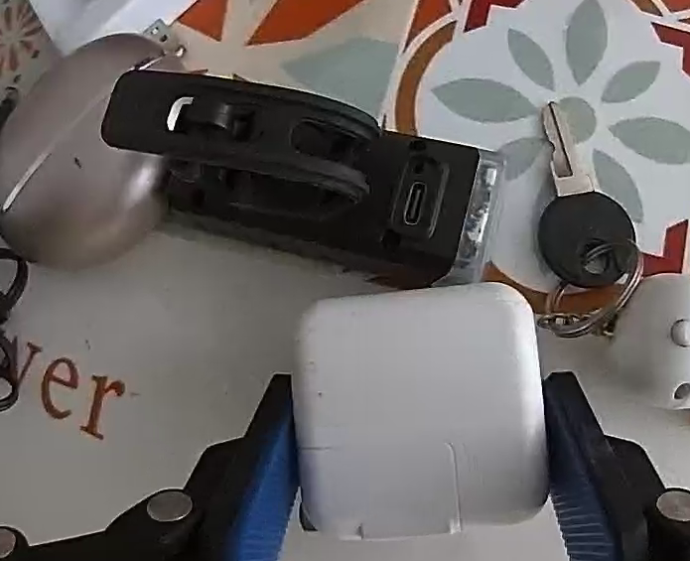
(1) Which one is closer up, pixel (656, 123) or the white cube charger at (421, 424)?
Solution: The white cube charger at (421, 424)
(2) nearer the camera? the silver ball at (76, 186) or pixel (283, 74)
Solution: The silver ball at (76, 186)
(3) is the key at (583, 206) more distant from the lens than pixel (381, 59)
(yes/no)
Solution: No
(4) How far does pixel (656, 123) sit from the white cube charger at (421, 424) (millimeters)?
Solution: Roughly 92 mm
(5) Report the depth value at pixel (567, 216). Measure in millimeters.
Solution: Roughly 127 mm
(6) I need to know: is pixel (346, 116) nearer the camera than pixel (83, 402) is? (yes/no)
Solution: Yes
